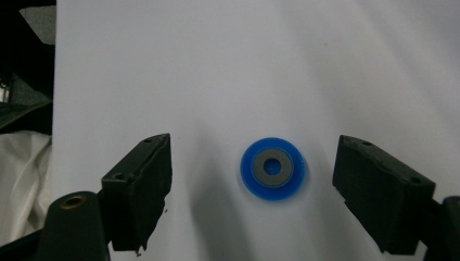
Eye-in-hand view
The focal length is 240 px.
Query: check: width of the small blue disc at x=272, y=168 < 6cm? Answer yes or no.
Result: Yes.
